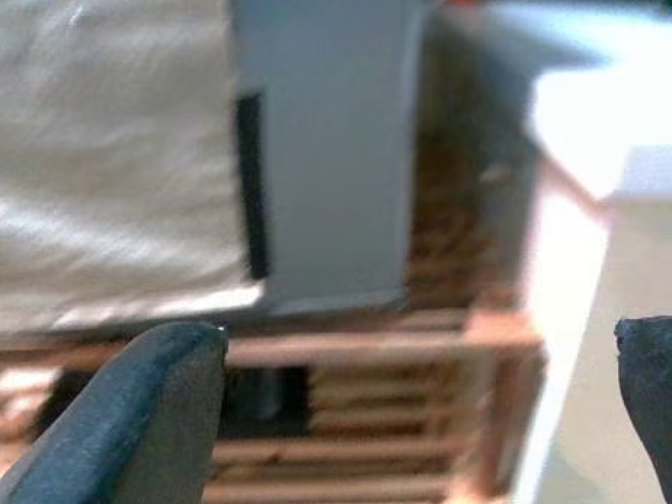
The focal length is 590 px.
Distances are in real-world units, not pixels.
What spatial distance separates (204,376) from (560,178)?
0.330 meters

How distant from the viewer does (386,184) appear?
14.34 inches

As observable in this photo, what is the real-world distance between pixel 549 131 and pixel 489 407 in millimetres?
227

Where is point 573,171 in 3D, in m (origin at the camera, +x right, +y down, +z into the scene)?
(0.143, -0.048, 0.346)

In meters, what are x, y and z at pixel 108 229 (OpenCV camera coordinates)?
(-0.124, -0.012, 0.333)

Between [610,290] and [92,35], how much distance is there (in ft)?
1.030

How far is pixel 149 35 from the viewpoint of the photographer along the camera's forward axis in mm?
283

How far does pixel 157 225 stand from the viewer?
0.335 metres

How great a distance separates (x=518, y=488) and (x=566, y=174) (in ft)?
0.902

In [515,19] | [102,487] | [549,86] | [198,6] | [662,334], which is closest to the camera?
[102,487]

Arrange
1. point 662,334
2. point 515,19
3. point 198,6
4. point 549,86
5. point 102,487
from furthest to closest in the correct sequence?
1. point 515,19
2. point 549,86
3. point 198,6
4. point 662,334
5. point 102,487

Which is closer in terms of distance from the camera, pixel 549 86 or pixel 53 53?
pixel 53 53

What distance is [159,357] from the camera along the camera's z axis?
0.259 ft

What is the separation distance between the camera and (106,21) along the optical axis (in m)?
0.279

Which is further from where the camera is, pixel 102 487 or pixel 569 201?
pixel 569 201

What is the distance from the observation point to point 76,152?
0.309m

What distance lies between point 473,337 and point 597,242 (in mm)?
124

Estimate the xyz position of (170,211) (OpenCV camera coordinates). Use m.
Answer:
(-0.090, -0.022, 0.332)

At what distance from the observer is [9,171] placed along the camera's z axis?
0.312 m

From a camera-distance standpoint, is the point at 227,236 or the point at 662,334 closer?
the point at 662,334

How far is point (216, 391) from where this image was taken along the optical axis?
9.7 centimetres

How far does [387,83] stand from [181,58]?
0.111 meters

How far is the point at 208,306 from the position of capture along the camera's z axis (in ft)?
1.204
